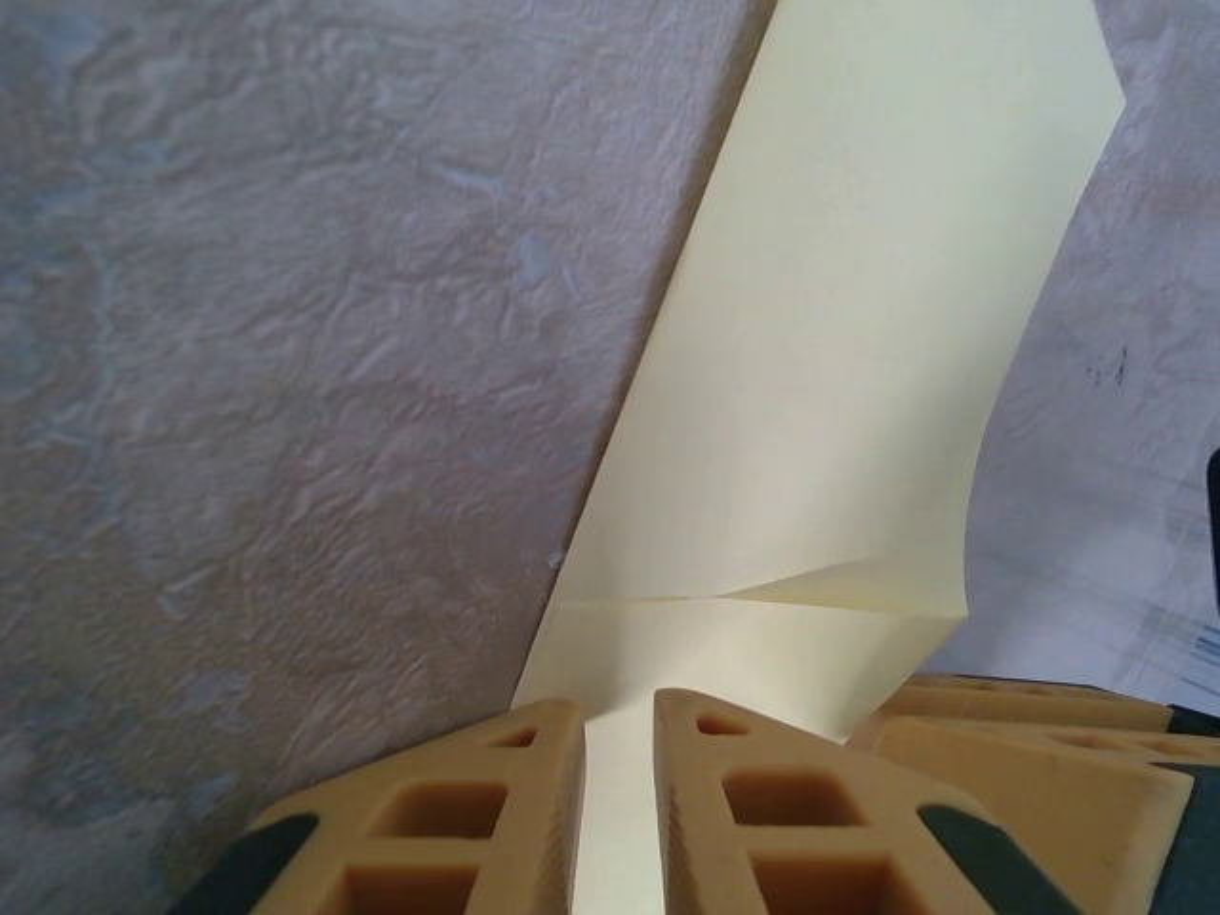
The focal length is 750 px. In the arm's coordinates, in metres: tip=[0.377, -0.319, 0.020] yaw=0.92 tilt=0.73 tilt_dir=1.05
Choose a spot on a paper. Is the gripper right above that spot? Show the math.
Paper: pixel (765, 557)
Where the gripper would land: (597, 714)
Offset right in the picture ~ 0.032 m
Offset up in the picture ~ 0.011 m
Picture right, in the arm's axes = (cos(yaw), sin(yaw)) = (cos(0.92), sin(0.92)) = (0.606, 0.796)
Picture up, in the arm's axes = (-sin(yaw), cos(yaw)) = (-0.796, 0.606)
Move = offset right * picture right + offset up * picture up = 0.032 * (0.606, 0.796) + 0.011 * (-0.796, 0.606) = (0.011, 0.032) m
Goal = tip + move = (0.377, -0.319) + (0.011, 0.032) = (0.388, -0.287) m
Length of the move = sqrt(0.011**2 + 0.032**2) = 0.034 m
Lined up (within 0.02 m)? 0.034 >= 0.02, so no
